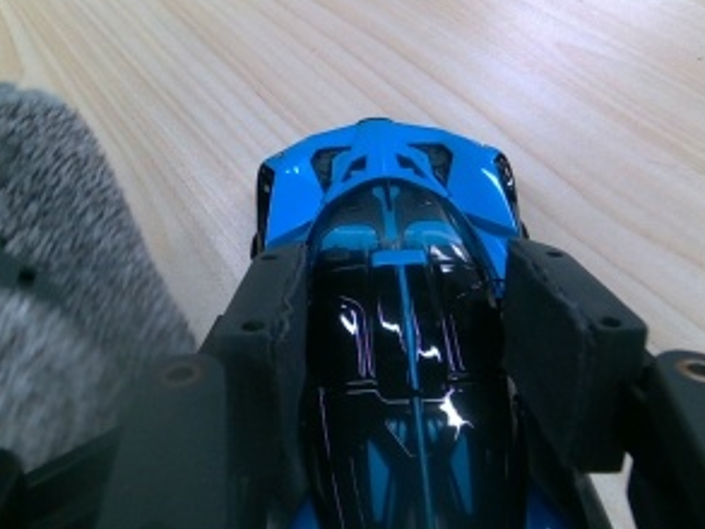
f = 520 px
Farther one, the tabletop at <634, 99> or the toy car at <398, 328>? the tabletop
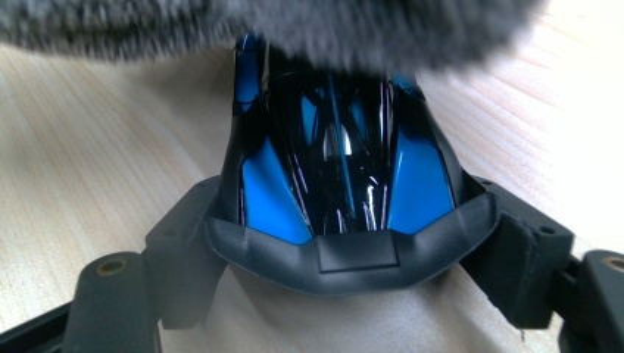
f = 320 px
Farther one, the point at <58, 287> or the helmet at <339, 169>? the point at <58, 287>
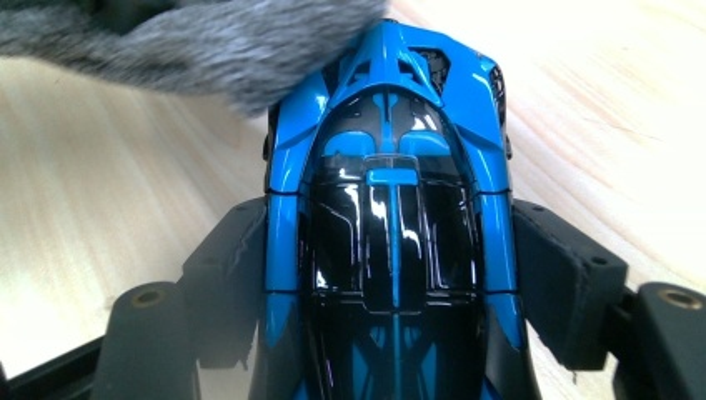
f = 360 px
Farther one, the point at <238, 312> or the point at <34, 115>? the point at <34, 115>
